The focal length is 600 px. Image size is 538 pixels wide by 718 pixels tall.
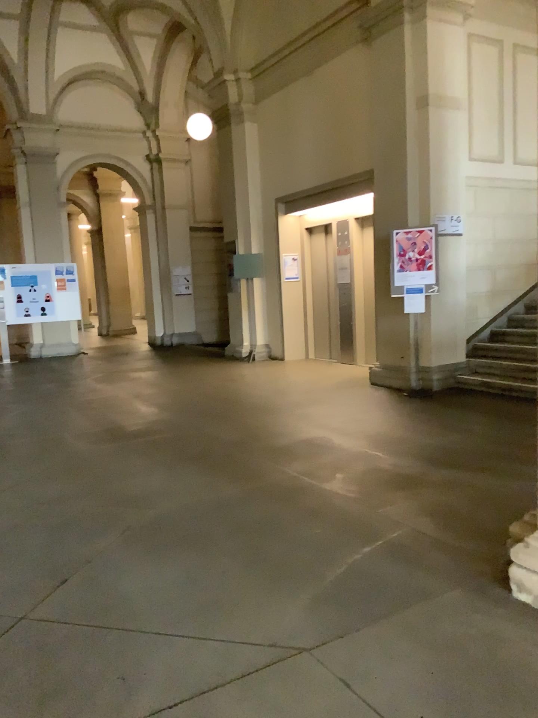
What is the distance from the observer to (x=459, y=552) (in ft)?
8.87

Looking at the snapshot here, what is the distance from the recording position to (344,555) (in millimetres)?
2754

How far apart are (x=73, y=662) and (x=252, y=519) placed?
1.33 meters

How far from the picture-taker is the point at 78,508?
11.5 ft

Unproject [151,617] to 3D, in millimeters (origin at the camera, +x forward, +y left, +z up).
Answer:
(2307, 452, -1030)

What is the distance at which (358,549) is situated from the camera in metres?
2.80

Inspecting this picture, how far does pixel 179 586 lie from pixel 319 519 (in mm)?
935

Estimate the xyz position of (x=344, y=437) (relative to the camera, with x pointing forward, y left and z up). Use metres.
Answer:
(4.73, -0.61, -0.69)

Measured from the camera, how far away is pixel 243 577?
259cm

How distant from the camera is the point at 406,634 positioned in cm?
211

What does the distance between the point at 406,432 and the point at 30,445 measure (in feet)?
10.1

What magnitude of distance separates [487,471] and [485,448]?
0.49m

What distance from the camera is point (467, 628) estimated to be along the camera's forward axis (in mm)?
2127

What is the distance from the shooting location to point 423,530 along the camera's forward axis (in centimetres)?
297

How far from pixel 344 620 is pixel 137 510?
62.4 inches

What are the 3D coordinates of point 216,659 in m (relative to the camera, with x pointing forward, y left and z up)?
(2.04, 0.18, -1.05)

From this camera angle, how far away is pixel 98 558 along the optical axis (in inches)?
111
